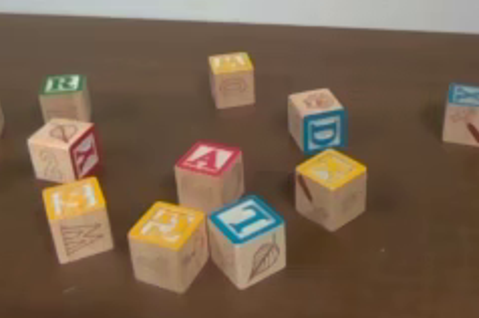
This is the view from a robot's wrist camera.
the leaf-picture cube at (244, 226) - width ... 0.042 metres
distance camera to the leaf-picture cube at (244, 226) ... 0.335 metres
